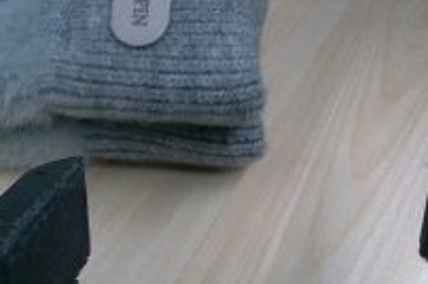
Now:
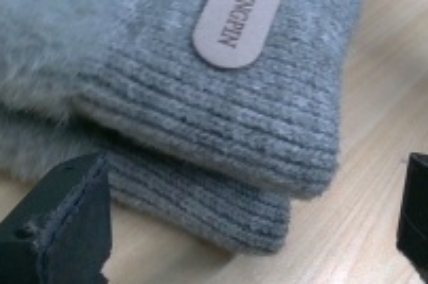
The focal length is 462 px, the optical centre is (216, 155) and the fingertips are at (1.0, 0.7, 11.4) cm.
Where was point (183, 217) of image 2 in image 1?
[173, 153]
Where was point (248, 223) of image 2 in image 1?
[225, 139]
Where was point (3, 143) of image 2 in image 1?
[13, 147]
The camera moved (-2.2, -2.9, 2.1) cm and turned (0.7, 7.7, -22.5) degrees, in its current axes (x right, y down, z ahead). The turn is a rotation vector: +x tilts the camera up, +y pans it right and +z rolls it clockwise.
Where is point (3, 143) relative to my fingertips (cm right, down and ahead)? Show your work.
Same point in image 1: (13, 147)
Lens distortion: small
Corrected for the turn = (13, 147) rotated by (-0.7, -7.7, 22.5) degrees = (-45, 57)
Shift in y = 57 - 143 = -86 px
Pixels from centre = 57 - 155 = -98 px
Depth = (focal length * move down - pixels from centre * move ahead) / shift = (462 * (-2.9) - (-98) * 2.1) / (-86) = (-1339.8 - (-205.8)) / (-86) = -1134 / (-86) = 13.2 cm
Right of the camera = (x - centre x) * depth / focal length = (3 - 216) * 13.2 / 462 = -6.1 cm
Down from the camera = (y - centre y) * depth / focal length = (143 - 155) * 13.2 / 462 = -0.3 cm
From the fingertips = (right, down, depth) - fingertips = (-6.1, -0.3, 13.2) - (1.0, 0.7, 11.4) = (-7.1, -1.0, 1.8) cm
Would the fingertips close on that exact spot? no
